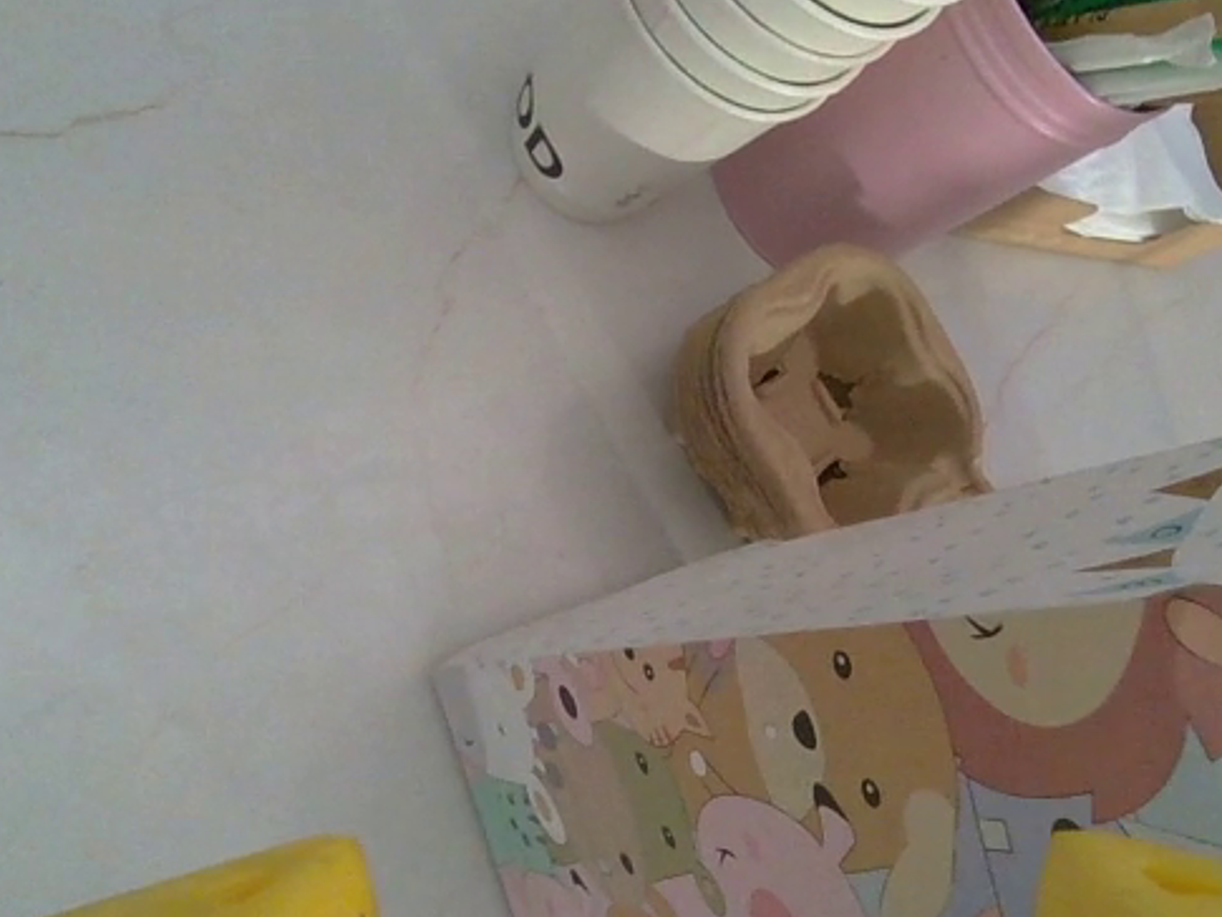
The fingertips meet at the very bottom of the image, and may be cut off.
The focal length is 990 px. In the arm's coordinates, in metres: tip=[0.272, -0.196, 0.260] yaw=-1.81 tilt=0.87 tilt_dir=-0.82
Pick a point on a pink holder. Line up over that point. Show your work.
Pink holder: at (941, 127)
Where the gripper would land: (263, 805)
Error right in the picture ~ 0.180 m
Error up in the picture ~ 0.224 m
Picture right, in the arm's axes = (cos(yaw), sin(yaw)) = (cos(-1.81), sin(-1.81)) = (-0.237, -0.972)
Picture up, in the arm's axes = (-sin(yaw), cos(yaw)) = (0.972, -0.237)
Move = error right * picture right + error up * picture up = 0.180 * (-0.237, -0.972) + 0.224 * (0.972, -0.237) = (0.175, -0.228) m
Goal = tip + move = (0.272, -0.196) + (0.175, -0.228) = (0.447, -0.424) m
Length of the move = sqrt(0.175**2 + (-0.228)**2) = 0.287 m
Lined up before moving (within 0.02 m)? 0.287 >= 0.02, so no
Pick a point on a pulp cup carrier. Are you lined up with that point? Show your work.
Pulp cup carrier: at (827, 394)
Where the gripper would land: (263, 805)
Error right in the picture ~ 0.187 m
Error up in the picture ~ 0.152 m
Picture right, in the arm's axes = (cos(yaw), sin(yaw)) = (cos(-1.81), sin(-1.81)) = (-0.237, -0.972)
Picture up, in the arm's axes = (-sin(yaw), cos(yaw)) = (0.972, -0.237)
Move = error right * picture right + error up * picture up = 0.187 * (-0.237, -0.972) + 0.152 * (0.972, -0.237) = (0.103, -0.218) m
Goal = tip + move = (0.272, -0.196) + (0.103, -0.218) = (0.375, -0.414) m
Length of the move = sqrt(0.103**2 + (-0.218)**2) = 0.241 m
Lined up (within 0.02 m)? 0.241 >= 0.02, so no
